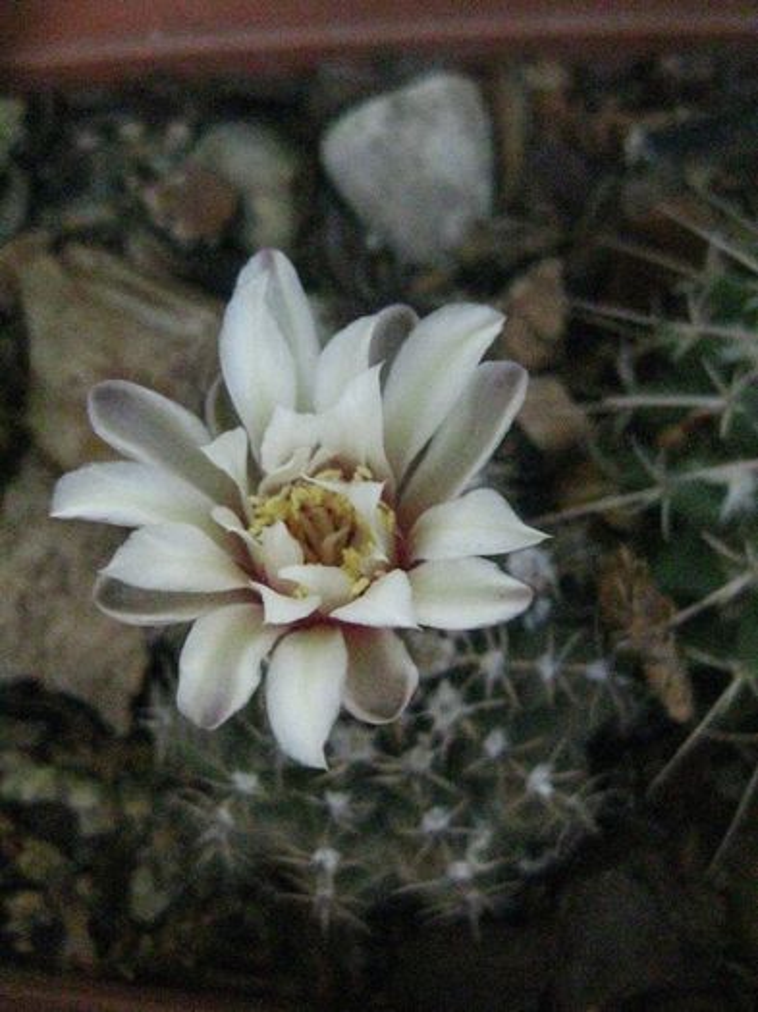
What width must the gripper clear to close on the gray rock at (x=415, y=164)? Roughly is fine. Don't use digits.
two centimetres
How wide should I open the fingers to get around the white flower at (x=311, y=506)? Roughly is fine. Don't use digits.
four centimetres
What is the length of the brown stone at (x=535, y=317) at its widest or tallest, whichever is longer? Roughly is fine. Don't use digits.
one centimetre
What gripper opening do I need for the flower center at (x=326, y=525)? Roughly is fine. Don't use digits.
one centimetre
